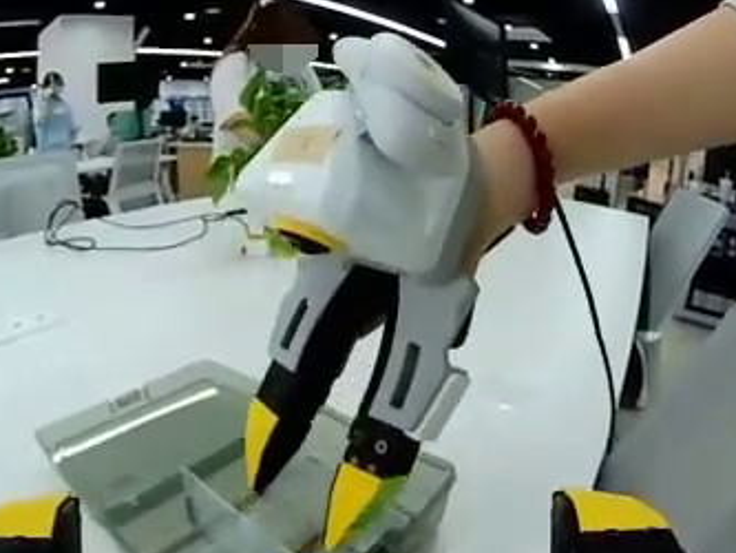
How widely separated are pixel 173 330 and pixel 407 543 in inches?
15.17

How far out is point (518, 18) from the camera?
5.10 metres

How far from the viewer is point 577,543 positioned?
0.266 feet

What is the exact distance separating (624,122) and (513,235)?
88.9 centimetres

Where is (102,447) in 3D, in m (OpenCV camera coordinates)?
(-0.177, 0.116, 0.262)

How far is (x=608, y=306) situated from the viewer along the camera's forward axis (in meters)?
0.64

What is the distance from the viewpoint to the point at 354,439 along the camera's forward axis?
7.28 inches

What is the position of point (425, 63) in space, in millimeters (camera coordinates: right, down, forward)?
(20, -68, 137)

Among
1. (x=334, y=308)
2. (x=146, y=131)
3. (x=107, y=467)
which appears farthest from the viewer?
(x=146, y=131)

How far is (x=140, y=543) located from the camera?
20.6 cm

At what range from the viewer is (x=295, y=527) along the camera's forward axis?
0.829 feet

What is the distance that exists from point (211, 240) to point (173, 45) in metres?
5.86

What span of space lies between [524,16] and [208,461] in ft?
20.50

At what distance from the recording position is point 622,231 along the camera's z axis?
4.104 feet

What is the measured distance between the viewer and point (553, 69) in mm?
5393

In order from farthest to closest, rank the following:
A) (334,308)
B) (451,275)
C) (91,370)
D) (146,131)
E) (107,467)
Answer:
(146,131) → (91,370) → (107,467) → (334,308) → (451,275)

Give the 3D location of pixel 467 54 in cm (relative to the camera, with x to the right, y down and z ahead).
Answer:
(47.4, -100.7, 192.6)

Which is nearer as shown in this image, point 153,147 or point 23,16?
point 153,147

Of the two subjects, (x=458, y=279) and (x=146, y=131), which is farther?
(x=146, y=131)

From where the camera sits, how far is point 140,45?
5.21 meters

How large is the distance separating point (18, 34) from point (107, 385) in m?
6.56

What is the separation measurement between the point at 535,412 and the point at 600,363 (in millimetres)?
146
